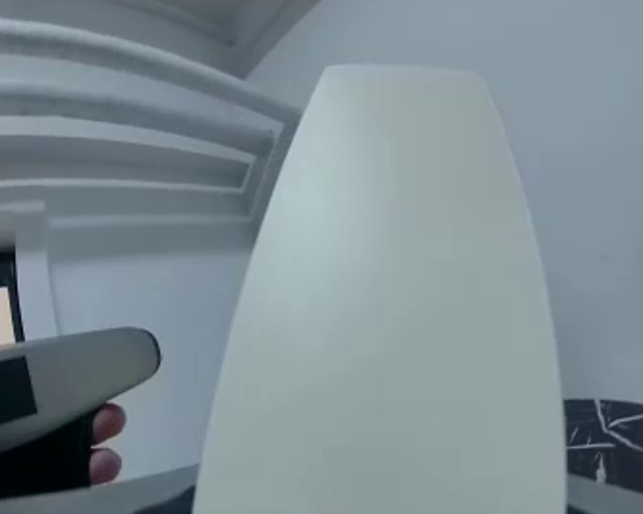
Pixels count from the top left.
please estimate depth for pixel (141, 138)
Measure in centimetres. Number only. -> 120.3
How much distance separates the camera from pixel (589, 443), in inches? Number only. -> 12.7
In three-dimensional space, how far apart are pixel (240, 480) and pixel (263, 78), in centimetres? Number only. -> 183.9
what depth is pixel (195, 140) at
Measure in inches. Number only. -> 55.0
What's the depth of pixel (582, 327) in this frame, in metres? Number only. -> 0.620
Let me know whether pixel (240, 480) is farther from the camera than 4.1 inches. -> No
